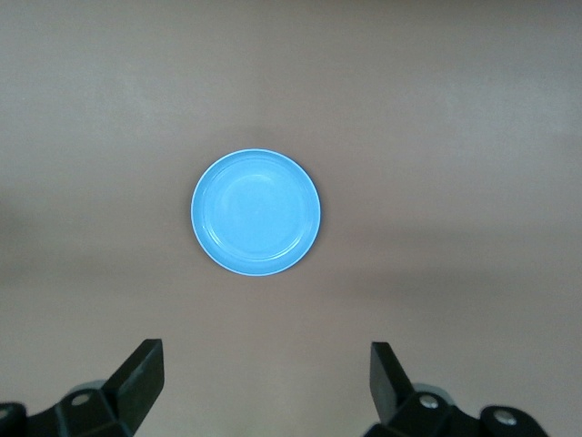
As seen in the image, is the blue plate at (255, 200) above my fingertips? Yes.
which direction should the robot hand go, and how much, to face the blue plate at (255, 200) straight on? 44 mm to the left / 44 mm up.
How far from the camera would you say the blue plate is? 557 mm.
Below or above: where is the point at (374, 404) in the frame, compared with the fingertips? Below.
